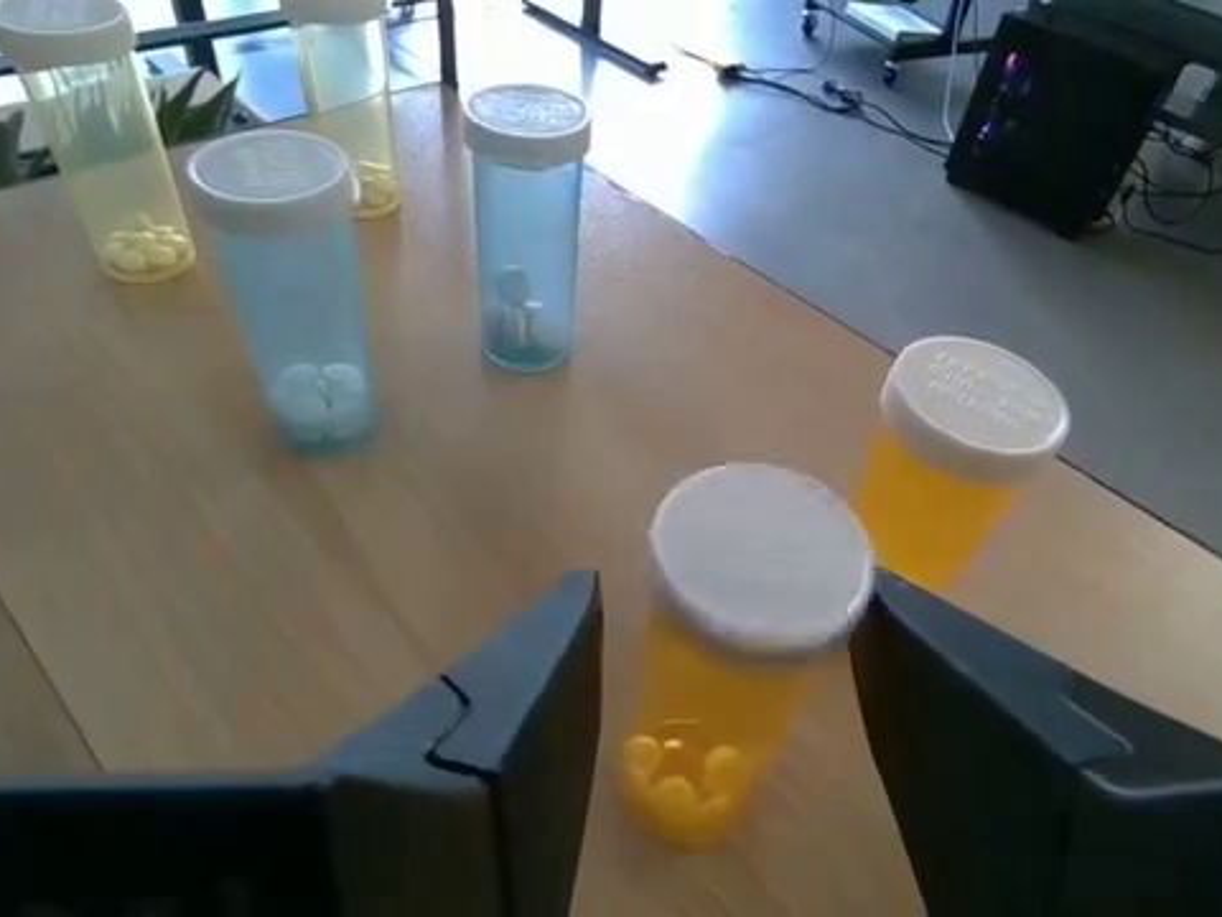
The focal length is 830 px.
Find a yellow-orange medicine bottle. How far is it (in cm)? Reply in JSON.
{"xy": [976, 411], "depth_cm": 11.9}
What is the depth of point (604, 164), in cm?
235.6
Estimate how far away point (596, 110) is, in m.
2.580
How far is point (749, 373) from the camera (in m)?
0.214
